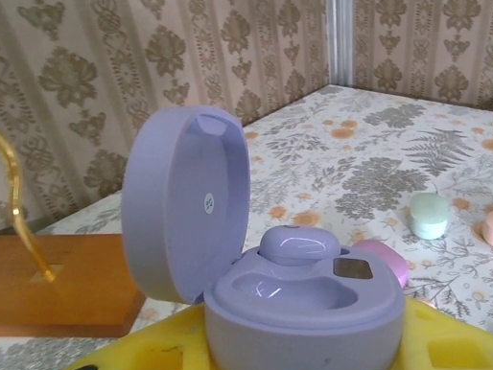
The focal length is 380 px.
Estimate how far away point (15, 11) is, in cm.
40.1
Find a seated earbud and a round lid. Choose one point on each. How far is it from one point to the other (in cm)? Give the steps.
Seated earbud: pixel (289, 245), depth ≈ 9.0 cm
Round lid: pixel (186, 179), depth ≈ 7.9 cm
Offset in the image plane ≈ 2.6 cm
Depth offset = 9.0 − 7.9 = 1.1 cm
Distance = √(offset in the image plane² + depth offset²) = √(2.6² + 1.1²) = 2.8 cm
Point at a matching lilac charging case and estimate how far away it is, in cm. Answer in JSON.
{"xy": [324, 335], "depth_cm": 5.6}
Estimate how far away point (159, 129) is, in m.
0.062
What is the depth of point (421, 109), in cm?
70.4
